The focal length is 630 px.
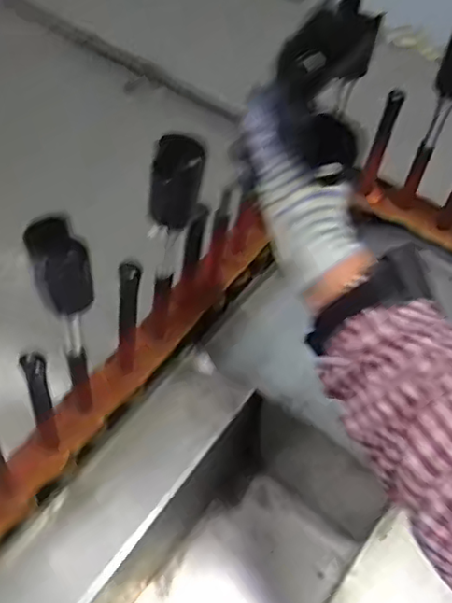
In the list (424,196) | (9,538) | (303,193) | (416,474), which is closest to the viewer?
(416,474)

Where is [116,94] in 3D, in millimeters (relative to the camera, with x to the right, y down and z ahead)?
(-162, -302, 960)

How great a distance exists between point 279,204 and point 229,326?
0.892 ft

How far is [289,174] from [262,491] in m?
0.443

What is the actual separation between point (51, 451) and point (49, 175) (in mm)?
524

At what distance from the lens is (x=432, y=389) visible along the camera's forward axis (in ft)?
1.313

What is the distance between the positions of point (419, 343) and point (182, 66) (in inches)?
33.58

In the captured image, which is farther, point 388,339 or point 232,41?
point 232,41

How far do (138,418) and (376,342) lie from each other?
31.1 cm

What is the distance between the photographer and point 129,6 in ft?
3.759

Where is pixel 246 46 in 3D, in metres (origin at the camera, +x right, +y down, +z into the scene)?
(0.029, -0.387, 1.011)

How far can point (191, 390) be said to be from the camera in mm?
648

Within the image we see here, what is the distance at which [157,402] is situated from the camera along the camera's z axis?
64.9 cm

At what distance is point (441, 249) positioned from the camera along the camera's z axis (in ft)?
2.525

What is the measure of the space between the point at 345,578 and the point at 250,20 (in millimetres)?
795

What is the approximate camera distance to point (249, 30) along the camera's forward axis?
3.263ft

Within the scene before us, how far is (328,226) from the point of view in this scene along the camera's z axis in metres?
0.453

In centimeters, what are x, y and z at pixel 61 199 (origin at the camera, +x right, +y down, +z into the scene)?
(-24.9, -15.3, 96.3)

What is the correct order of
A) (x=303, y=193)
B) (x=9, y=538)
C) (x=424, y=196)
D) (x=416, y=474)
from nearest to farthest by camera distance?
(x=416, y=474), (x=303, y=193), (x=9, y=538), (x=424, y=196)

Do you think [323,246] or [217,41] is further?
[217,41]

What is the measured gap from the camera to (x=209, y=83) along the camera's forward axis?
108.9cm

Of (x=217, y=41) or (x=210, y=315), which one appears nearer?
(x=210, y=315)

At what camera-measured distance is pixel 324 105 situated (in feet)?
2.189
